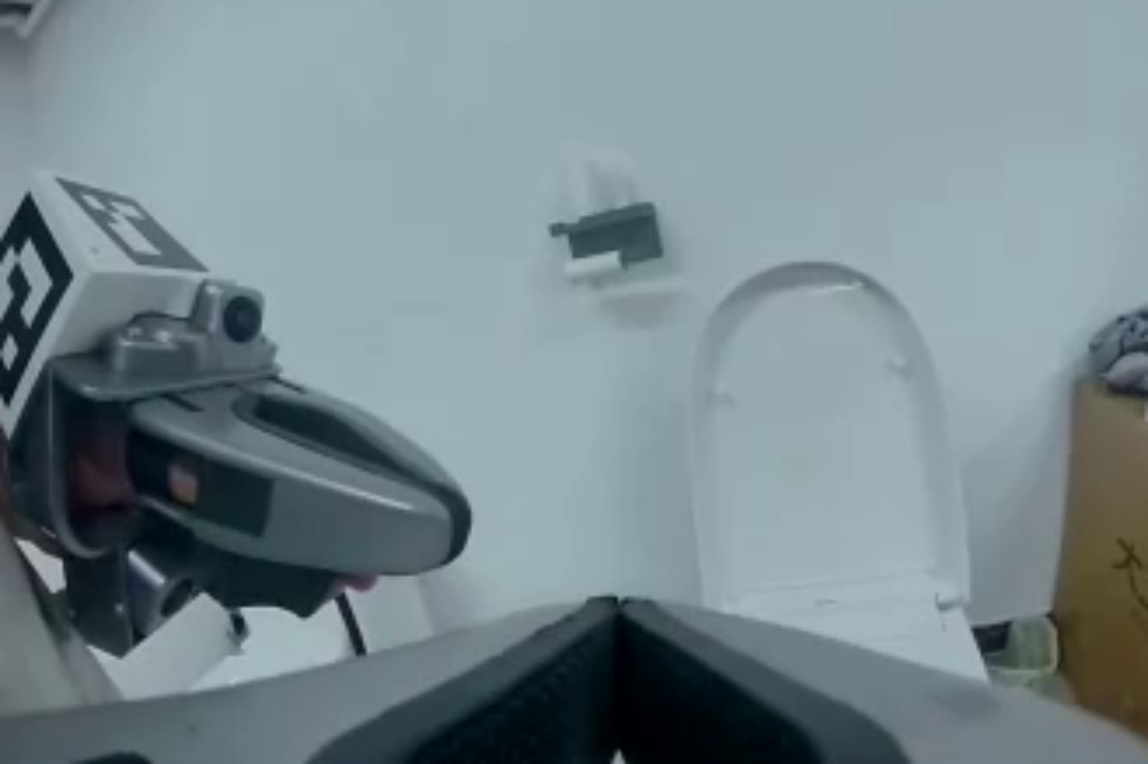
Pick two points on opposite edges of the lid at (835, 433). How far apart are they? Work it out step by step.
Physical span ≈ 39.6 cm
Edges: (691, 438), (945, 430)
Apparent span = √((945 − 691)² + (438 − 430)²) = 254 px
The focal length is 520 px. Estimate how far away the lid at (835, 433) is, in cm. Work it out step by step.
Depth = focal length × physical span ÷ apparent span = 520 × 39.6 ÷ 254 = 81.1 cm
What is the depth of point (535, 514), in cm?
123.5
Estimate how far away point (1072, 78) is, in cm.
73.9
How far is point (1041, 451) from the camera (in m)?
0.913
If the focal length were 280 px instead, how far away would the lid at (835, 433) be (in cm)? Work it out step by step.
Depth = focal length × physical span ÷ apparent span = 280 × 39.6 ÷ 254 = 43.7 cm
